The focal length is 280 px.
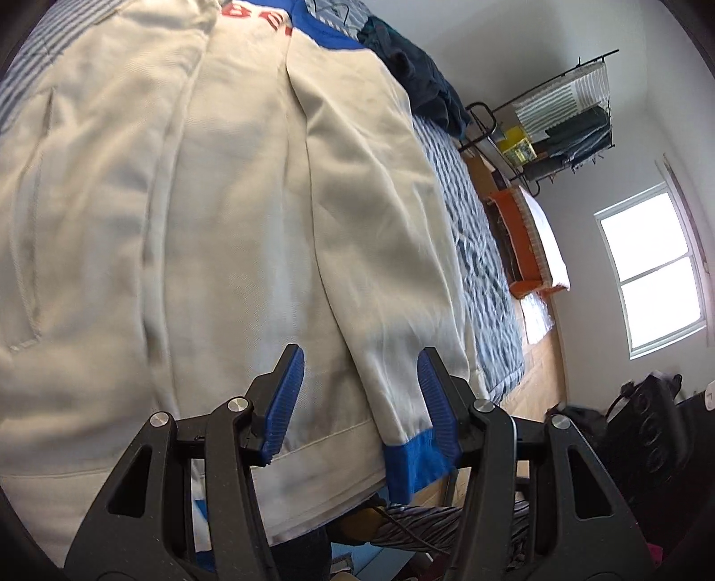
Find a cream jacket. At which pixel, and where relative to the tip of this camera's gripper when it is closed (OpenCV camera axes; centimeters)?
(233, 214), offset (-7.3, -7.5, 1.6)

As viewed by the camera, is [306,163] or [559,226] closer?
[306,163]

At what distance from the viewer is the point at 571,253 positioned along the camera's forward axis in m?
2.436

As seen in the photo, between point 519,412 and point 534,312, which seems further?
point 534,312

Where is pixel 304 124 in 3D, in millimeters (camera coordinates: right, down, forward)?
(-47, -142, 215)

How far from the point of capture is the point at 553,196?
2.451 m

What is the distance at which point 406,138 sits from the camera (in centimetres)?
30.1

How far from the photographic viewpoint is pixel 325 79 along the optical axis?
0.863 feet

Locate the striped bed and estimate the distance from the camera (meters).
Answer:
(473, 250), 0.368 meters

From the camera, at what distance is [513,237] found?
1.523 meters

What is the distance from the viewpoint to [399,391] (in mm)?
181

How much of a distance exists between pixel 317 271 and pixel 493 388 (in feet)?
0.889

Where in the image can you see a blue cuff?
(415, 465)

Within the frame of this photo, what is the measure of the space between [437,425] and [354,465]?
0.094m

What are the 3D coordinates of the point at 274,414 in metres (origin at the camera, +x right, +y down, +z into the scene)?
(-0.027, 0.042, 0.079)

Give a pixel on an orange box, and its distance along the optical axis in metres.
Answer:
(513, 241), 1.523 metres

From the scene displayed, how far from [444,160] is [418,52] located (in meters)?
0.281

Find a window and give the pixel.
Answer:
(652, 277)

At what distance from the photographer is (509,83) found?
1.531 m

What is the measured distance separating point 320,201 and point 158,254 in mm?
123

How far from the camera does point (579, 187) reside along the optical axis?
2.211 m

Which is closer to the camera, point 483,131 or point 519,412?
point 519,412

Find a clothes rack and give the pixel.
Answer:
(568, 116)
